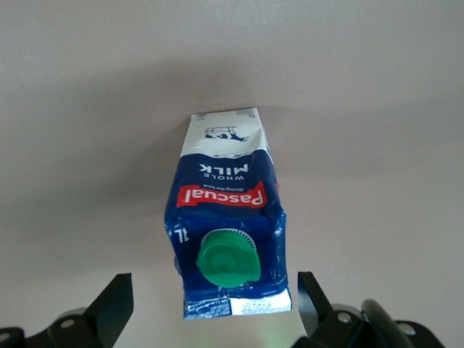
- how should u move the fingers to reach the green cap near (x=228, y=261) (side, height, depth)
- 0.8 cm to the right, 1.6 cm up and 1.4 cm back.
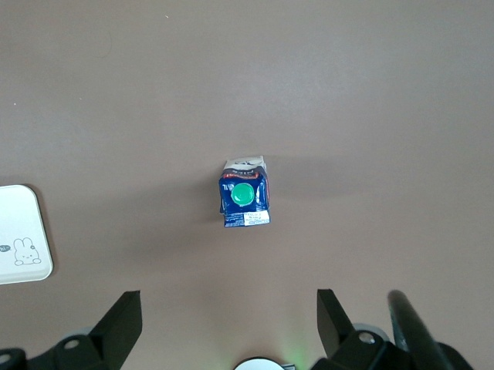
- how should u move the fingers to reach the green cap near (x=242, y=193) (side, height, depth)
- 0.5 cm to the right, 1.9 cm up and 27.0 cm forward.
